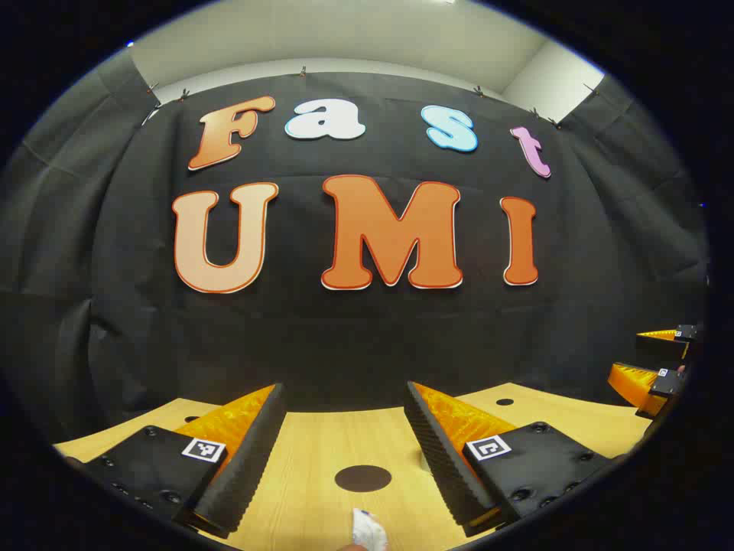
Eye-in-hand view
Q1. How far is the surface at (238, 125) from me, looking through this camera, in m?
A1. approximately 0.532 metres

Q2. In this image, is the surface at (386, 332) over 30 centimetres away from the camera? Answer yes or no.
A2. yes

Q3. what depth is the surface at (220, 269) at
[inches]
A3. approximately 20.1 inches

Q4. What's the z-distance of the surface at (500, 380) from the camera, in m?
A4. approximately 0.617 metres

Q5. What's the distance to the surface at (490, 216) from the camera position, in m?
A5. approximately 0.635 metres

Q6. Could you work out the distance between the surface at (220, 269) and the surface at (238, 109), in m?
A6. approximately 0.606 metres

